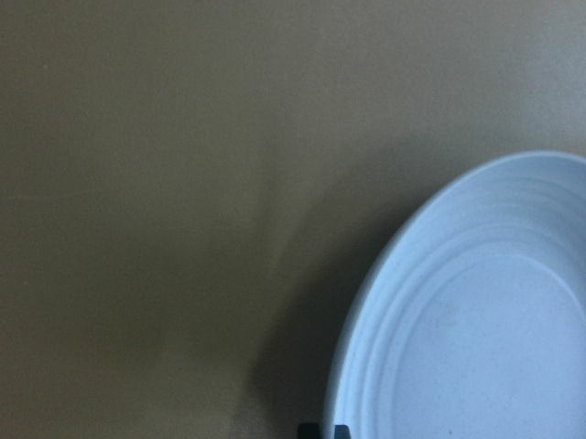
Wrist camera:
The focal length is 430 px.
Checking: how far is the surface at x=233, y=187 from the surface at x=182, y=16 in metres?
0.064
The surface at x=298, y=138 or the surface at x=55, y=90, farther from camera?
surface at x=298, y=138
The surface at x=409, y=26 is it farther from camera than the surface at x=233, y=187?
yes
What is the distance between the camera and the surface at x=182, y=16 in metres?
0.153
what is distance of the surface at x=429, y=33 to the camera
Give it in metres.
0.193
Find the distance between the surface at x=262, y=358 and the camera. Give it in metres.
0.166
